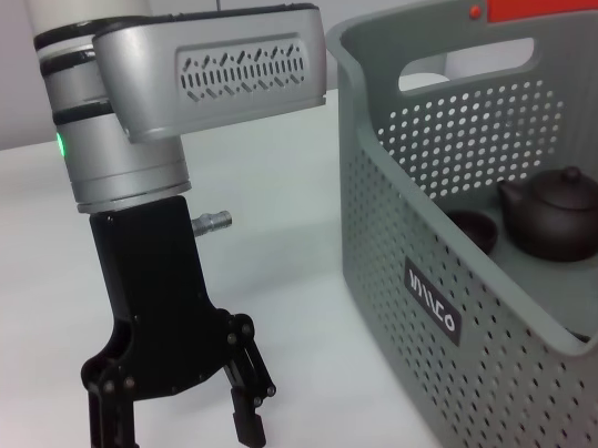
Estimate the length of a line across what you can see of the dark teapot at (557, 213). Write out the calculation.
Real size ~ 7.3 cm
Edges: (547, 170), (569, 261)
Apparent size = sqrt((569 - 547)**2 + (261 - 170)**2) = 94 px
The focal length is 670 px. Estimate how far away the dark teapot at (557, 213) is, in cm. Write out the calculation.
Distance = focal length * real size / apparent size = 670 * 7.3 / 94 = 52.0 cm
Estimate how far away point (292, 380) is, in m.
0.45
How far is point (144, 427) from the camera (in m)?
0.43
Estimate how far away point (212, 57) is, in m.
0.28
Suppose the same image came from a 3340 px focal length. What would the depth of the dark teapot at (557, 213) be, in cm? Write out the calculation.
Distance = focal length * real size / apparent size = 3340 * 7.3 / 94 = 259.4 cm
